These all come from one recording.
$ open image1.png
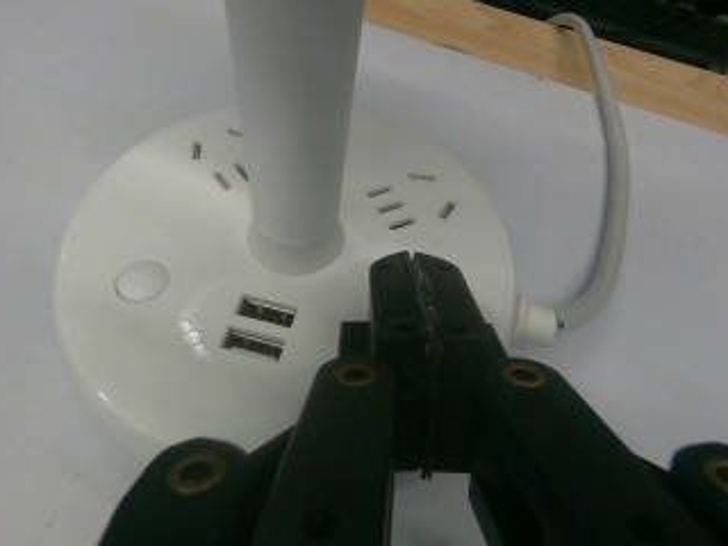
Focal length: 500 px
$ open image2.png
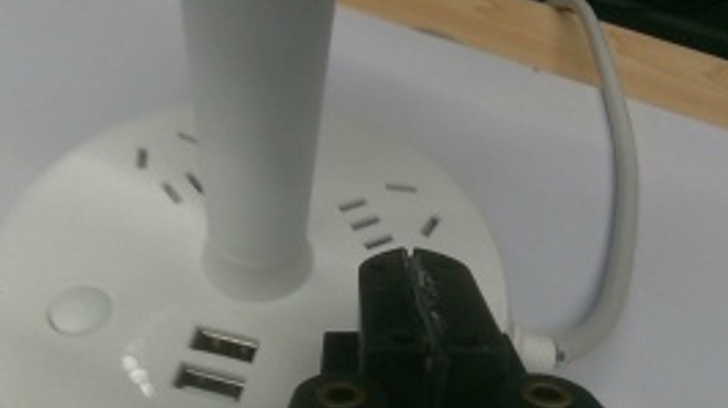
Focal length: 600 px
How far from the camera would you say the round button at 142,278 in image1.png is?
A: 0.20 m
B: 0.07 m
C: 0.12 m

C: 0.12 m

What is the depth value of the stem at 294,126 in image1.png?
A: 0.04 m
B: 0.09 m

B: 0.09 m

